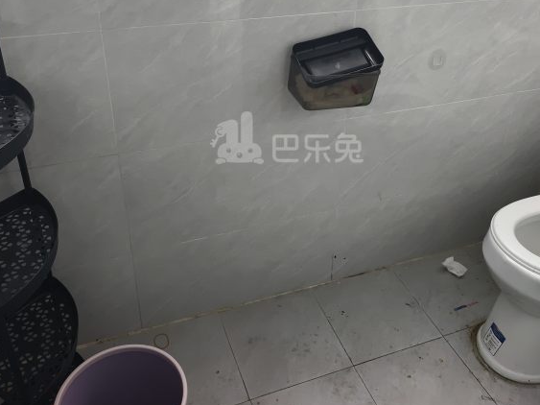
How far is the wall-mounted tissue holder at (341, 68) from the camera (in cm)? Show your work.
Edges: (288, 67), (382, 67)
Actual size ≈ 22.9 cm
Apparent size = 382 - 288 = 94 px
Focal length ≈ 510 px
Distance from the camera = focal length · actual size / apparent size = 510 · 22.9 / 94 = 124.2 cm
